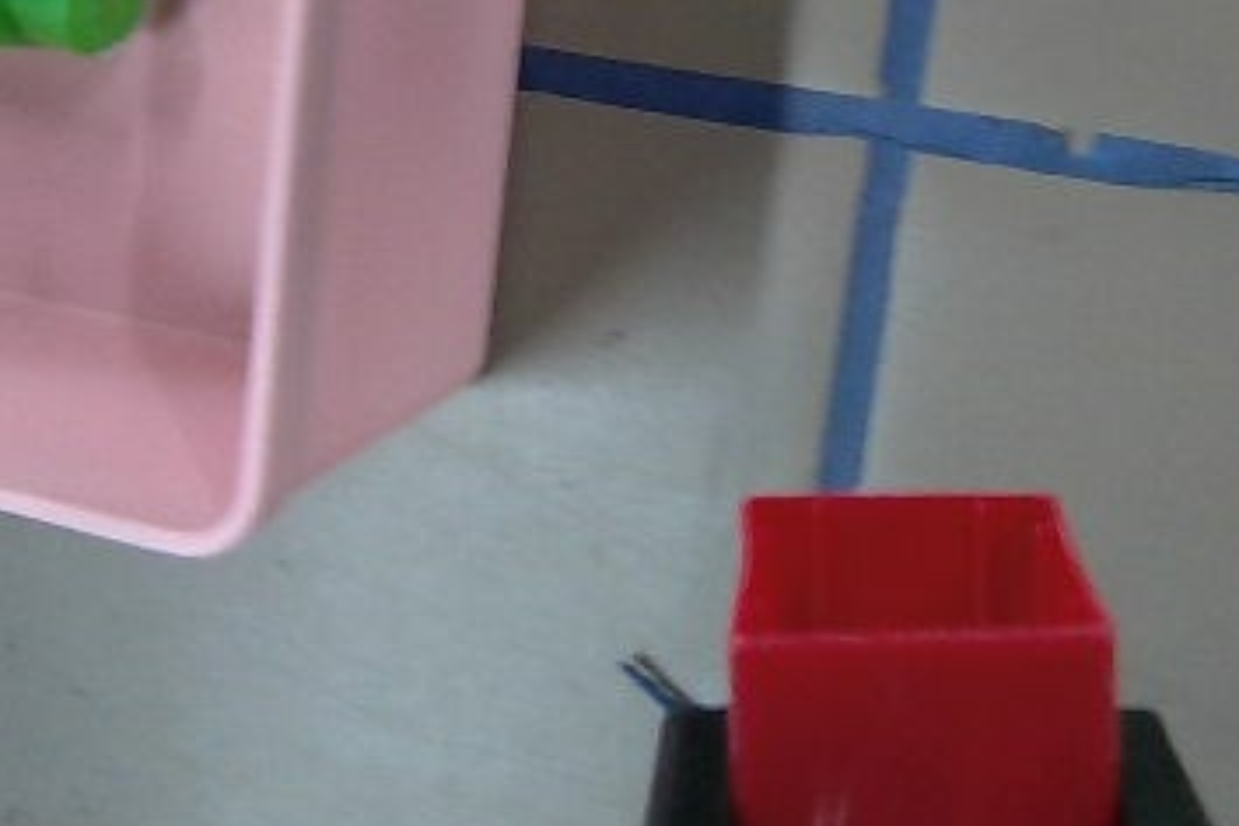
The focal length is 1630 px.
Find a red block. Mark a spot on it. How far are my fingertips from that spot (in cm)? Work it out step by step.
Where the fingertips would meet: at (910, 810), depth ~ 16.0 cm
Red block: at (918, 642), depth ~ 13.2 cm
Forward = object depth - fingertip depth = 13.2 - 16.0 = -2.8 cm
Right of the fingertips ~ -0.1 cm
Down from the fingertips ~ -2.4 cm
Distance = sqrt(forward**2 + right**2 + down**2) = sqrt((-2.8)**2 + (-0.1)**2 + (-2.4)**2) = 3.7 cm
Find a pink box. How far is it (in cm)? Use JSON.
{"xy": [120, 292], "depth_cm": 39.3}
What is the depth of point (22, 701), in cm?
41.5
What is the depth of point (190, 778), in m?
0.403
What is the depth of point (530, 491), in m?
0.371
